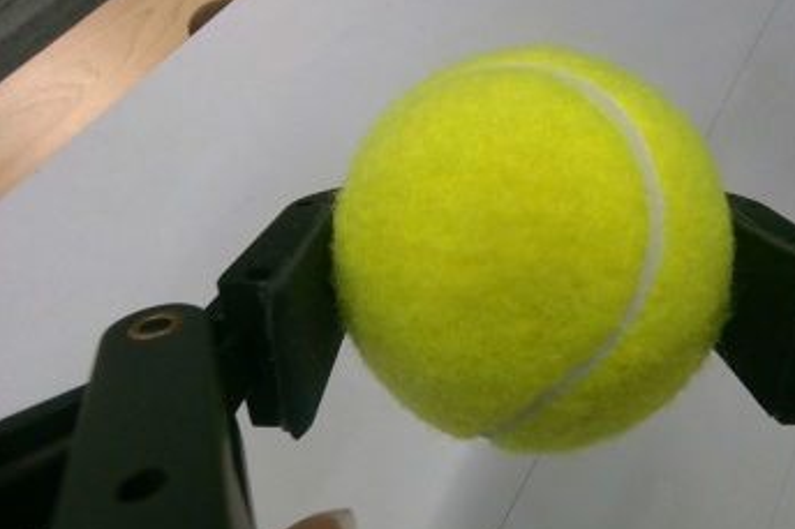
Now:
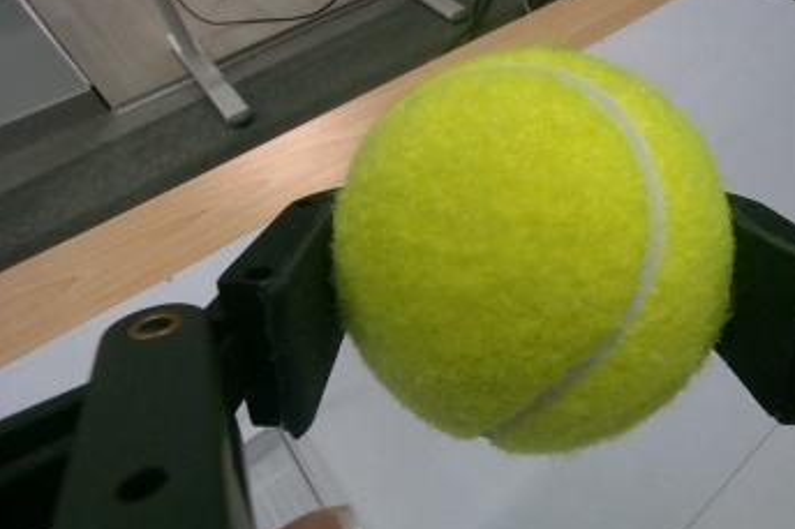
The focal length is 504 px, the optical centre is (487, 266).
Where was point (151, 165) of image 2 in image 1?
out of view
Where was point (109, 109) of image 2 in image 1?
out of view
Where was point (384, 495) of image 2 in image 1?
out of view
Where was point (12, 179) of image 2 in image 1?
out of view
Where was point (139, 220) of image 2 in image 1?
out of view
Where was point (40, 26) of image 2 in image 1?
out of view
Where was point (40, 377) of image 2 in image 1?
out of view
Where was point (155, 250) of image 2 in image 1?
out of view
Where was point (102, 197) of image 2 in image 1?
out of view
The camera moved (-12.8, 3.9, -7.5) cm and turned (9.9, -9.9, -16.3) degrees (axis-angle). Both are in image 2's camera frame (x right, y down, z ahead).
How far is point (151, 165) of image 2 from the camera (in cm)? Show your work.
Same point in image 1: out of view, so can't triangulate
Depth ~ 139.0 cm
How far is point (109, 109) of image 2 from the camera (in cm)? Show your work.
Same point in image 1: out of view, so can't triangulate
Depth ~ 152.6 cm
